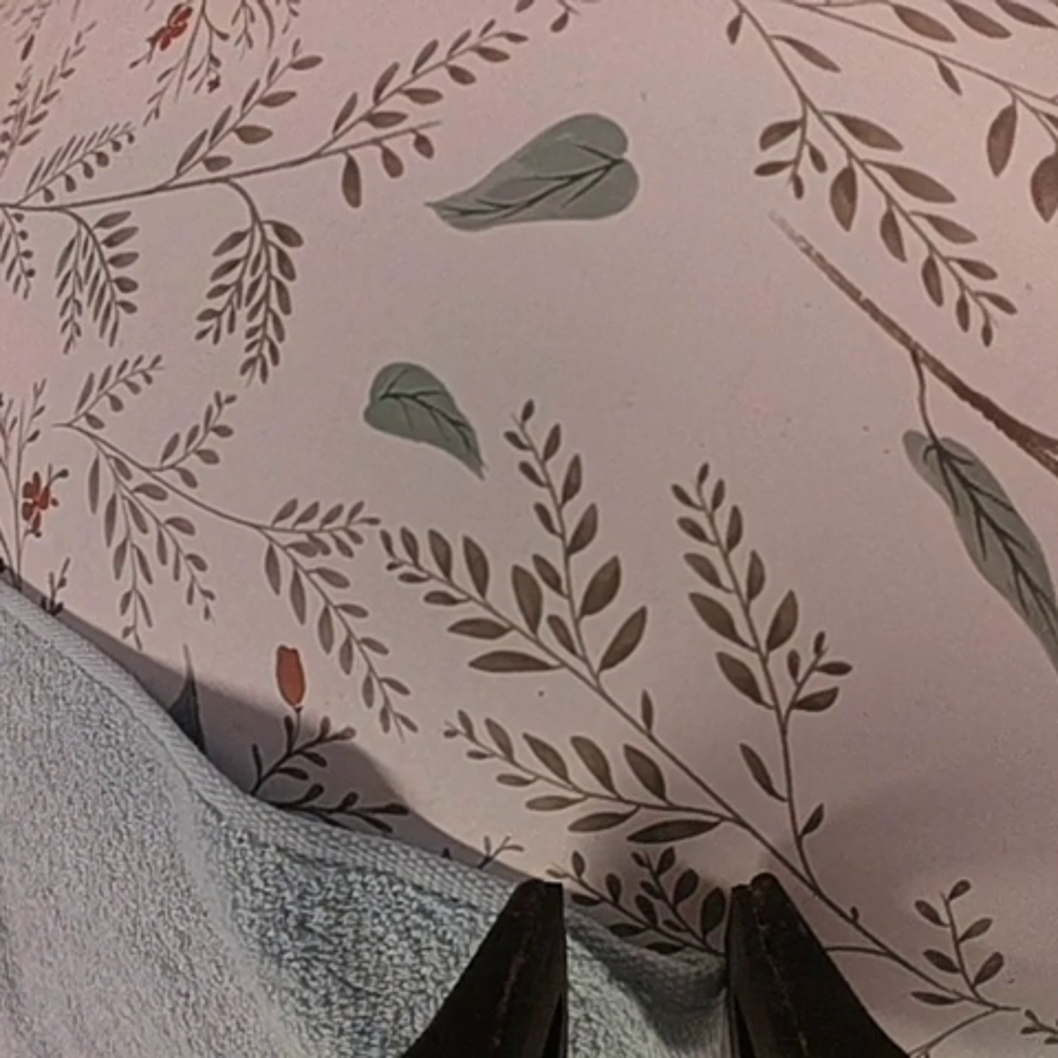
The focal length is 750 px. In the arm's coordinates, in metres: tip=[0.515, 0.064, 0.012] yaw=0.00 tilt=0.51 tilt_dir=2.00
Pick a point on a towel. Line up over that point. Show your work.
Towel: at (126, 904)
Spot straight below the gripper: (652, 894)
Gap right in the image ≈ -0.117 m
Gap up in the image ≈ -0.028 m
Image right, in the arm's axes = (cos(yaw), sin(yaw)) = (cos(0.00), sin(0.00)) = (1.000, 0.000)
Image up, in the arm's axes = (-sin(yaw), cos(yaw)) = (0.000, 1.000)
Move = gap right × image right + gap up × image up = -0.117 × (1.000, 0.000) + (-0.028) × (0.000, 1.000) = (-0.117, -0.028) m
Target = tip + move = (0.515, 0.064) + (-0.117, -0.028) = (0.398, 0.036) m
Length of the move = √((-0.117)² + (-0.028)²) = 0.120 m
Lined up to begin with (within 0.02 m)? 0.120 ≥ 0.02, so no
